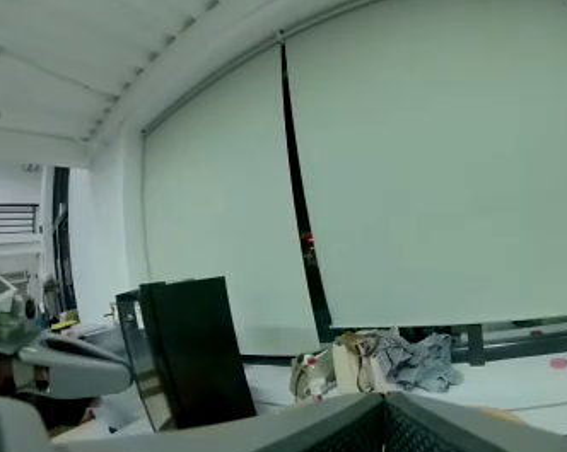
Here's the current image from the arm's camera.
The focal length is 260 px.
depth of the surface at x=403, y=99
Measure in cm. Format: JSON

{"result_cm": 112.7}

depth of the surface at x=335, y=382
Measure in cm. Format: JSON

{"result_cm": 111.4}

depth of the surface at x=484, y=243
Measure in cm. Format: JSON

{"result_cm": 85.6}

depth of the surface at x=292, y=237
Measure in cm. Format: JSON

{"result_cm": 146.2}

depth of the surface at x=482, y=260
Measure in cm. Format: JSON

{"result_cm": 85.6}

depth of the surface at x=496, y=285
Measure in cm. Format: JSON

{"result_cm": 80.6}

